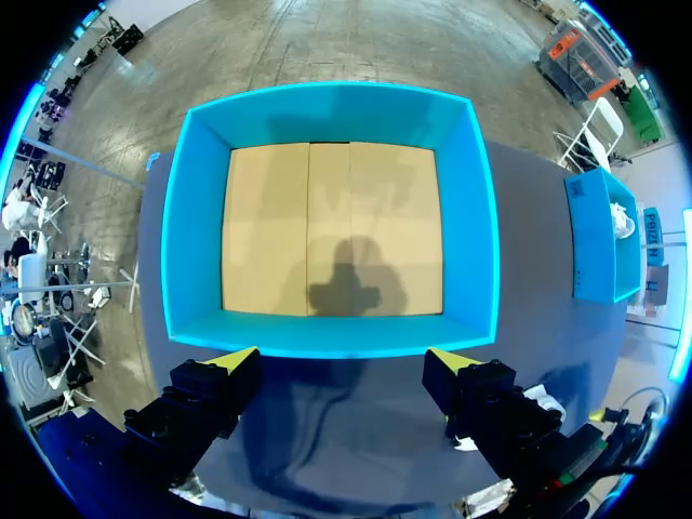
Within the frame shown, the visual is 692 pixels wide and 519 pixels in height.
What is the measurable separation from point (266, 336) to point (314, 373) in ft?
0.490

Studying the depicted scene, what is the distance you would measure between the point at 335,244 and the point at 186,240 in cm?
21.3

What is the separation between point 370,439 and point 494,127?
1.792m

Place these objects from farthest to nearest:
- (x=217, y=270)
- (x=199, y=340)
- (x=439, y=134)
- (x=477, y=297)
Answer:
(x=217, y=270)
(x=439, y=134)
(x=477, y=297)
(x=199, y=340)

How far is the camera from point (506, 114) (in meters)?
1.113

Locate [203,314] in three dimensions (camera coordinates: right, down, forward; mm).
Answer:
(-201, 71, 280)

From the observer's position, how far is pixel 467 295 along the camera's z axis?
0.859ft

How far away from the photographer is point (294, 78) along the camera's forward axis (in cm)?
110.4

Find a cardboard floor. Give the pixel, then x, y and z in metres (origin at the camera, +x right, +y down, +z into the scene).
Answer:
[330,227], at (-0.020, -0.056, 0.339)

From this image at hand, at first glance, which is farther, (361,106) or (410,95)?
(361,106)

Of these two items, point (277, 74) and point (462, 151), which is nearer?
point (462, 151)

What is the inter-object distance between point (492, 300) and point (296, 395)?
33.2 cm

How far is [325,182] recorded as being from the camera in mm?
338

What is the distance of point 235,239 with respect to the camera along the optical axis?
337mm

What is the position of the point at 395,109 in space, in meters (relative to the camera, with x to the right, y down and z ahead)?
(0.067, -0.204, 0.246)

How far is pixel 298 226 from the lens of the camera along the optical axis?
0.338m

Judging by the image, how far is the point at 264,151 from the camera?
33.6cm

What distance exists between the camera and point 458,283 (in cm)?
28.8
